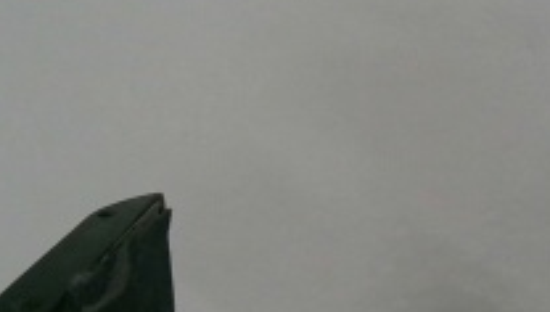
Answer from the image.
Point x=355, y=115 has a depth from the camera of 170 millimeters.
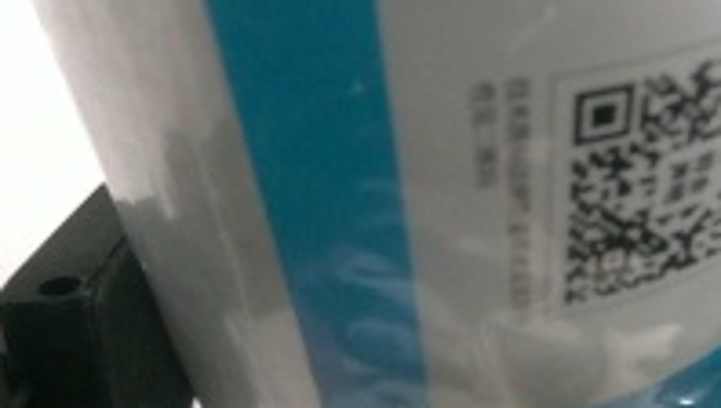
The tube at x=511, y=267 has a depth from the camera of 59 millimeters.
